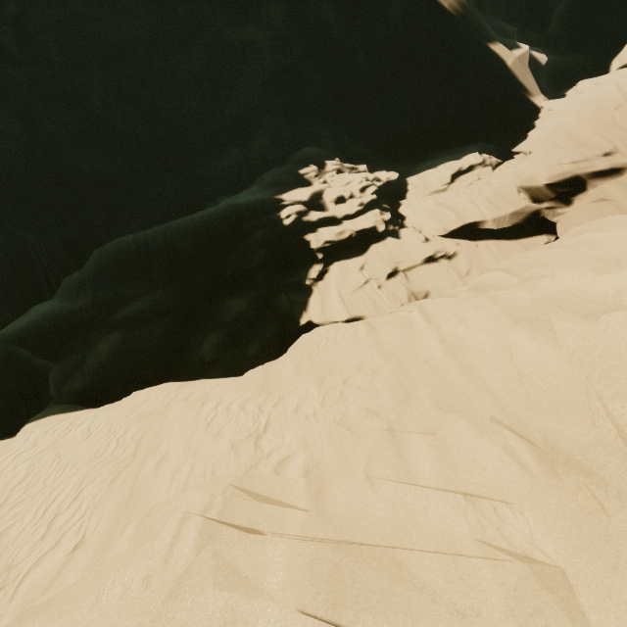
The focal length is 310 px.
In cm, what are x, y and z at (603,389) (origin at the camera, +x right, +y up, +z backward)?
(231, -60, -249)

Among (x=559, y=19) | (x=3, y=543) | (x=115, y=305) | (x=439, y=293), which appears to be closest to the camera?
(x=3, y=543)

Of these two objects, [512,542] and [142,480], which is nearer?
[512,542]

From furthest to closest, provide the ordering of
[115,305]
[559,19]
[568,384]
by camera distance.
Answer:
[559,19], [115,305], [568,384]

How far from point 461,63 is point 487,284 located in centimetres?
1775

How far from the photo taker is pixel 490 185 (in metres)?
14.3

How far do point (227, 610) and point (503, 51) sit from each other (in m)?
25.0

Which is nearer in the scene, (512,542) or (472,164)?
(512,542)

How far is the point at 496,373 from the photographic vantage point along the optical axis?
148 inches

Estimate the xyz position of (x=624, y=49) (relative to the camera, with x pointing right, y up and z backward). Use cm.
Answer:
(1849, 1570, -1864)

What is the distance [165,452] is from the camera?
552cm

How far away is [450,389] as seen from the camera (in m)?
4.15

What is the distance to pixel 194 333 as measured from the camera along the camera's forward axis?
46.1ft

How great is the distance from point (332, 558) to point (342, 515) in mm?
790

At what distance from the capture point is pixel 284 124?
1828 centimetres

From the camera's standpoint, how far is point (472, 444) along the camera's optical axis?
3.26 meters

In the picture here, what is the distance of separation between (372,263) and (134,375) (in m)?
11.1

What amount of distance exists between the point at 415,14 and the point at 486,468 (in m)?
23.0

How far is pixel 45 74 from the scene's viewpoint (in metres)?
14.7

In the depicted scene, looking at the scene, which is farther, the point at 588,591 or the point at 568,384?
the point at 568,384

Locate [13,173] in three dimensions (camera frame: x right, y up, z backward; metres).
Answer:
(-15.55, 7.23, -16.23)

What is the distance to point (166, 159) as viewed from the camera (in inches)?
703

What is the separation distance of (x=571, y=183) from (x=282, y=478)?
1494 cm
